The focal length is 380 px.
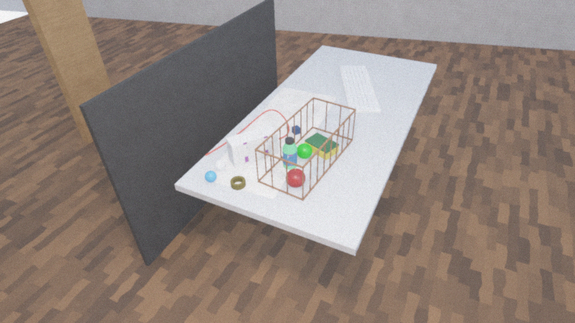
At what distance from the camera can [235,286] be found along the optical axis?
1670 mm

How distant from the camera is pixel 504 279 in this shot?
166.8 centimetres

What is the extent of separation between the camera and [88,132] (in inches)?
98.17

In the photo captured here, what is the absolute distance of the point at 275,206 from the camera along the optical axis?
1.176 metres

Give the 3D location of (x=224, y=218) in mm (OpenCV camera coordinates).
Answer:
(-327, 297, 1986)

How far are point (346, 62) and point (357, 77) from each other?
0.213 metres

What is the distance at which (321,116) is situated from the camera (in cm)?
157.4

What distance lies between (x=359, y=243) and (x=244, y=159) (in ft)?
1.617

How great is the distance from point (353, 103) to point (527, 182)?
4.120ft

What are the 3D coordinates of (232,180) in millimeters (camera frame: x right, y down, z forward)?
(-180, 62, 1244)

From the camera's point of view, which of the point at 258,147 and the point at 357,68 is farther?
the point at 357,68

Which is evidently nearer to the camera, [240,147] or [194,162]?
[240,147]

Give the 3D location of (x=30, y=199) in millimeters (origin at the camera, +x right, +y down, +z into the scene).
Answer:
(-1437, 213, 2125)

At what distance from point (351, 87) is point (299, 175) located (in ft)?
2.284

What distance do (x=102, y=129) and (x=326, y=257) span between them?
3.600 ft

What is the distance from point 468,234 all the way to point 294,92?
109.7 cm

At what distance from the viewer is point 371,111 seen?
62.15 inches

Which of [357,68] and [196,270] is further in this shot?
[357,68]

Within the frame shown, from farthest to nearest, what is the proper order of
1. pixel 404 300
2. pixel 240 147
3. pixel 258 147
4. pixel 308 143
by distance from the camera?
pixel 404 300 → pixel 308 143 → pixel 240 147 → pixel 258 147

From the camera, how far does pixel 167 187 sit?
1732 millimetres

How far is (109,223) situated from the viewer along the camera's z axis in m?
1.971

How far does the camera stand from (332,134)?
1.226 meters

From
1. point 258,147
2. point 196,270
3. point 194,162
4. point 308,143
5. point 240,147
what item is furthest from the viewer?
point 194,162
